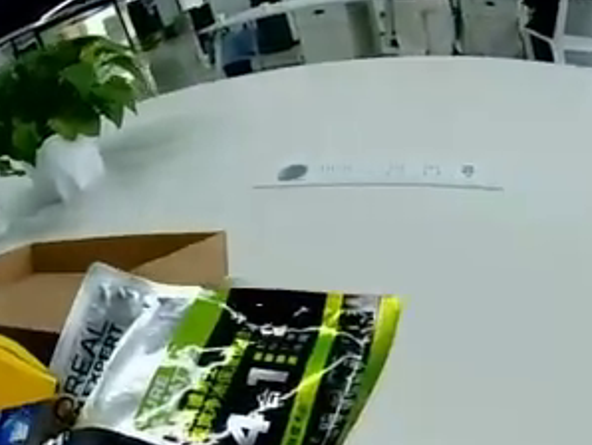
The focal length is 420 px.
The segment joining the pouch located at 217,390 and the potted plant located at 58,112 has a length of 633 millimeters.
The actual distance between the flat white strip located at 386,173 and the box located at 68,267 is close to 383 millimeters.
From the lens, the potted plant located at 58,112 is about 603 millimeters away.
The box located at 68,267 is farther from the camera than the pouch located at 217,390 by 289 millimeters.
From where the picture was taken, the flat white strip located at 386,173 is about 481 millimeters away.
